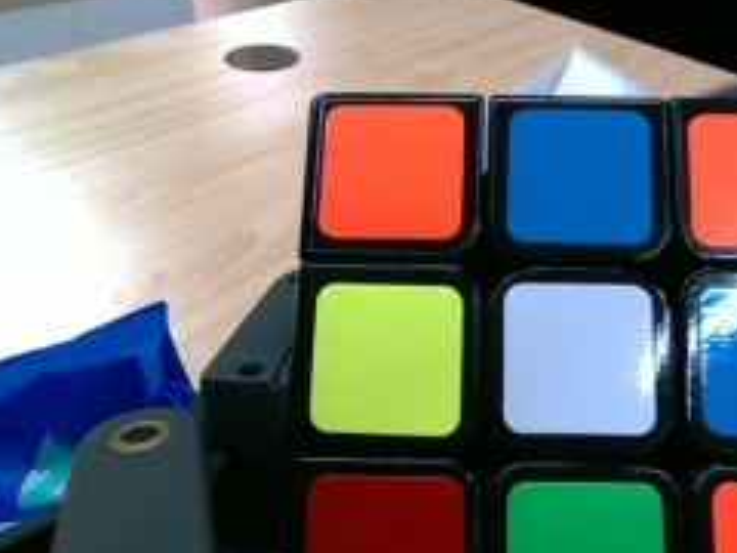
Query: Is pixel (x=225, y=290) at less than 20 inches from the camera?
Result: Yes
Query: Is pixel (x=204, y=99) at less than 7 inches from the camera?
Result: No
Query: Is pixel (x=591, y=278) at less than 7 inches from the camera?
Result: Yes
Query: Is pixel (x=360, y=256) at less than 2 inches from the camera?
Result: No
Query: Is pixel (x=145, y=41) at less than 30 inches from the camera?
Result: Yes
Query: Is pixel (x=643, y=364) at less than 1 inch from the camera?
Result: No
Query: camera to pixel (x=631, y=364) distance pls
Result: Around 2.8 inches
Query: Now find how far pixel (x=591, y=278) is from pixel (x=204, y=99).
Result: Around 15.0 inches
